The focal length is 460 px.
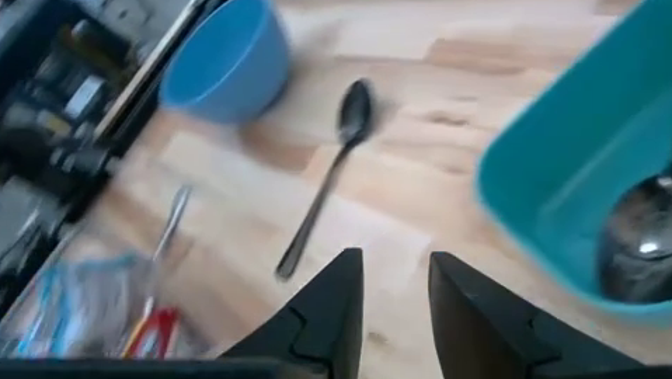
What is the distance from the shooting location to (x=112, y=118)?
2.320 ft

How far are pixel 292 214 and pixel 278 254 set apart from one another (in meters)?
0.036

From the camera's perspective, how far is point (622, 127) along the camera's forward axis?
0.784ft

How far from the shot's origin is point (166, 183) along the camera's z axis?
1.767ft

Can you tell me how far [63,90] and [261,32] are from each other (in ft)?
12.090

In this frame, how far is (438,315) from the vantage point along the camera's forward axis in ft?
0.305

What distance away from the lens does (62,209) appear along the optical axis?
2.070ft

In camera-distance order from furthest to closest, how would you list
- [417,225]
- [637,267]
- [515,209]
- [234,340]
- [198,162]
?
[198,162], [234,340], [417,225], [515,209], [637,267]

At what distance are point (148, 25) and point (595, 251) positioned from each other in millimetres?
4219

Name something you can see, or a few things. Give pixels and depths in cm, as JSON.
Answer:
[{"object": "metal ladle", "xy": [660, 223], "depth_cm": 18.7}]

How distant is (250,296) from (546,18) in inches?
11.81

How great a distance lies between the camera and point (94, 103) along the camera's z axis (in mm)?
3602

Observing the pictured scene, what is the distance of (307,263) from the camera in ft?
1.112

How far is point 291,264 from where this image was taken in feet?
1.135

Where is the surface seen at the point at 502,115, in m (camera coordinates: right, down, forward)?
(0.111, -0.049, 0.298)

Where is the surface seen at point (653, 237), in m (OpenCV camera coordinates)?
(0.133, 0.020, 0.185)

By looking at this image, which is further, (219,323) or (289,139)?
(289,139)

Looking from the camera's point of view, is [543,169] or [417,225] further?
[417,225]
